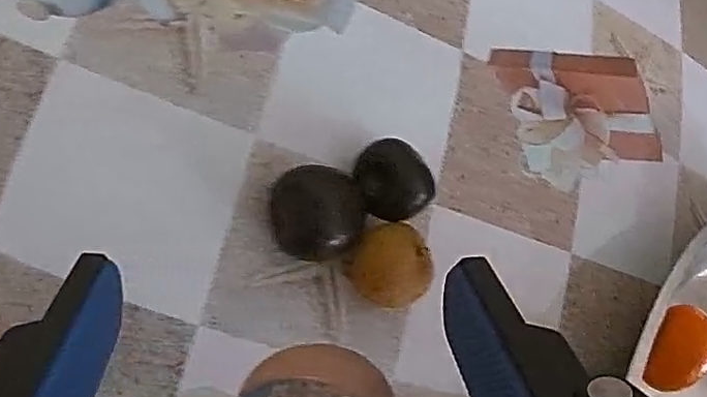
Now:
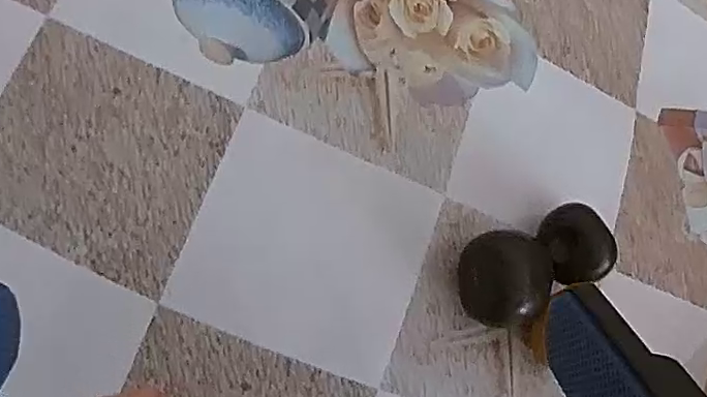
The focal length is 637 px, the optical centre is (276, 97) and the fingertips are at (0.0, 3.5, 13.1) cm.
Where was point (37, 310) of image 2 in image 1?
out of view
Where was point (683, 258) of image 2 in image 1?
[523, 196]
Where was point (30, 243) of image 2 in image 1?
out of view
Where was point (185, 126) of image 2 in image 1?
[3, 79]
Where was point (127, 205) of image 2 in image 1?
out of view
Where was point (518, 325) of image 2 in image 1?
[338, 261]
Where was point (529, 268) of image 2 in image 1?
[339, 202]
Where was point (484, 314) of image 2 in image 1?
[299, 250]
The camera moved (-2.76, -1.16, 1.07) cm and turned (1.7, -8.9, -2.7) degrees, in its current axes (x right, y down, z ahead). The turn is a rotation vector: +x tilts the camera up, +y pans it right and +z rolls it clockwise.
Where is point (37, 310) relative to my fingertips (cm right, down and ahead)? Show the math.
Match in image 1: out of view, so can't triangulate
Estimated depth ≈ 15.5 cm
Right of the camera ≈ -6.4 cm
Down from the camera ≈ 5.7 cm
Offset = (right, down, depth) − fingertips = (-6.4, 5.7, 15.5) − (0.0, 3.5, 13.1) = (-6.4, 2.2, 2.4) cm
Is that point where the fingertips would close? no
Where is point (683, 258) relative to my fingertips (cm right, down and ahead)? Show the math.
Match in image 1: (523, 196)
Lens distortion: too large to triangulate
Estimated depth ≈ 19.6 cm
Right of the camera ≈ 15.1 cm
Down from the camera ≈ 6.0 cm
Offset = (right, down, depth) − fingertips = (15.1, 6.0, 19.6) − (0.0, 3.5, 13.1) = (15.1, 2.5, 6.5) cm
Is that point where the fingertips would close? no
